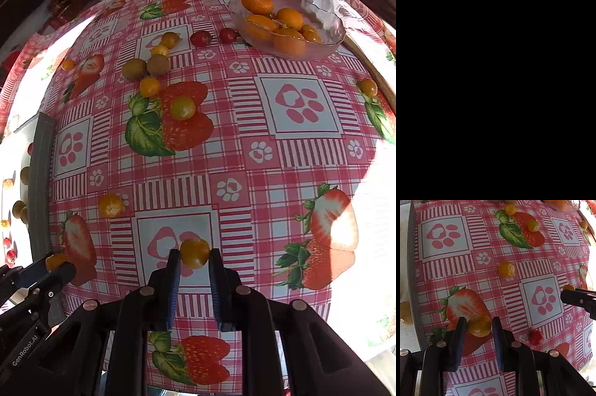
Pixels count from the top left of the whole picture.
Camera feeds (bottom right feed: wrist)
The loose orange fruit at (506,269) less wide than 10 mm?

No

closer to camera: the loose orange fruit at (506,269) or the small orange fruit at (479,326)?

The small orange fruit

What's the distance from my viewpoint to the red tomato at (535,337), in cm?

14.5 cm

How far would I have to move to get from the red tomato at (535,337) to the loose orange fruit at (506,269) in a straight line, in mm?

98 mm

